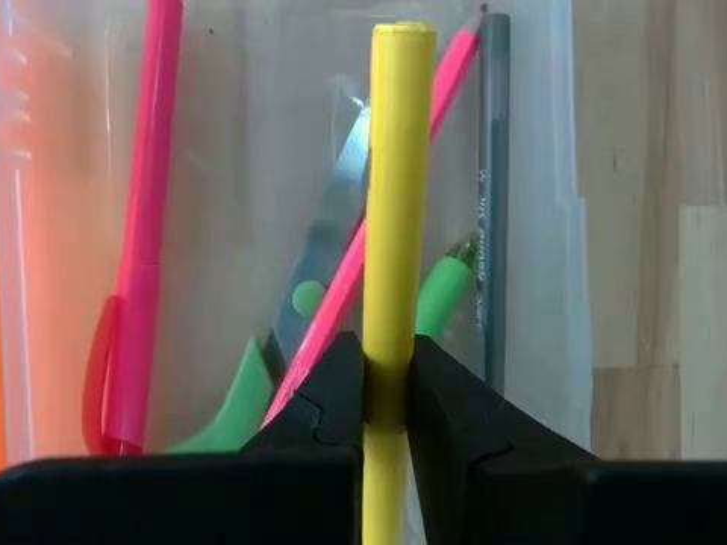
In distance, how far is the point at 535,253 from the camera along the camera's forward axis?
0.494 ft

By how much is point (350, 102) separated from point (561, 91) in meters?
0.06

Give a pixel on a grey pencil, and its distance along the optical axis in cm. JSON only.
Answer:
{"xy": [494, 180], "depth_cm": 13.8}

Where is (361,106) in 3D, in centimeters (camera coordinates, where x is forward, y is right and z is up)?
(14.3, -0.1, 4.8)

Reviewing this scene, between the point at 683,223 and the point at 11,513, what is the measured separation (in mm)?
175

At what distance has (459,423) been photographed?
6.9cm

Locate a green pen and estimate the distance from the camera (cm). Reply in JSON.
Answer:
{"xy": [439, 291], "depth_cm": 13.6}

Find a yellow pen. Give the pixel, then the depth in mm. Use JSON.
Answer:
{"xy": [396, 197], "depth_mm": 78}

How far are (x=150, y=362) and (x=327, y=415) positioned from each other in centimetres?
8.7

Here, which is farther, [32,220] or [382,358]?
[32,220]

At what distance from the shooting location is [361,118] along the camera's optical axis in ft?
0.47

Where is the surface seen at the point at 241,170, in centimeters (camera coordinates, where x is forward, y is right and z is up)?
(14.2, -3.6, 3.0)

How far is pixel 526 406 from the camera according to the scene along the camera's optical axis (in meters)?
0.15

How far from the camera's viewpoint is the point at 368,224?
0.08 m

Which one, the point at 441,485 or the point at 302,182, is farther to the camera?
the point at 302,182

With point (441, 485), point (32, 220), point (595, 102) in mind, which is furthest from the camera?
point (595, 102)

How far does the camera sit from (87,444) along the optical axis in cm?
12.9

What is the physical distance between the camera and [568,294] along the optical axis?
152 millimetres

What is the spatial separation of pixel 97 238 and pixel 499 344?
0.385ft

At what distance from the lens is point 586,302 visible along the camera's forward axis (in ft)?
0.50
